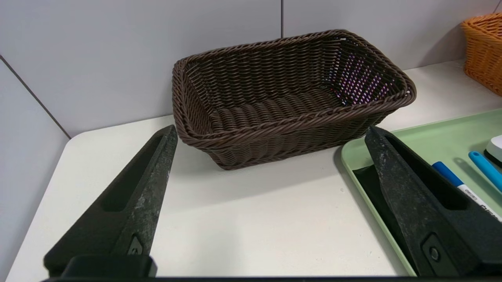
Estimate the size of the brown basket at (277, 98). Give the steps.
True size ≈ 29.4 cm
Opposite edges: (175, 119), (403, 73)
Size in the image = √((403 − 175)² + (119 − 73)²) = 233 px
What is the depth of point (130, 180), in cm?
8.4
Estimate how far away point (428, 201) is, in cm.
7.7
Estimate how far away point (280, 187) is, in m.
0.340
